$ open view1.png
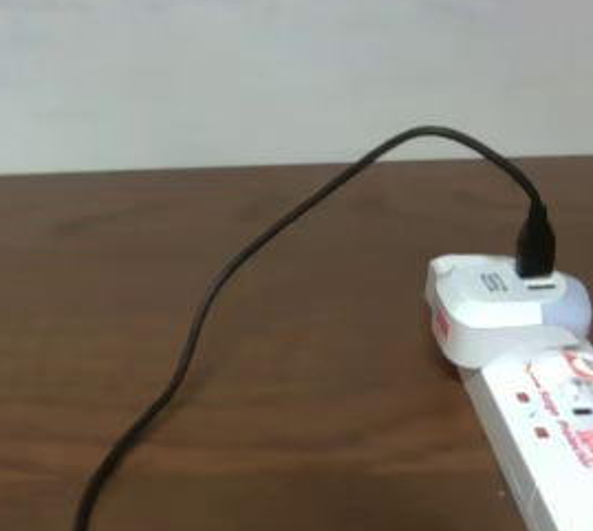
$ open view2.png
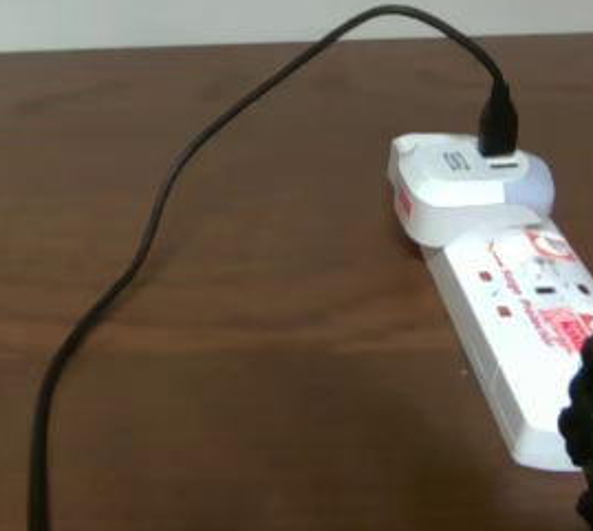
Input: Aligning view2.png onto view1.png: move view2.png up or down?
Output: down
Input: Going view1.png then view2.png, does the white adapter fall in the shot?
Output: no
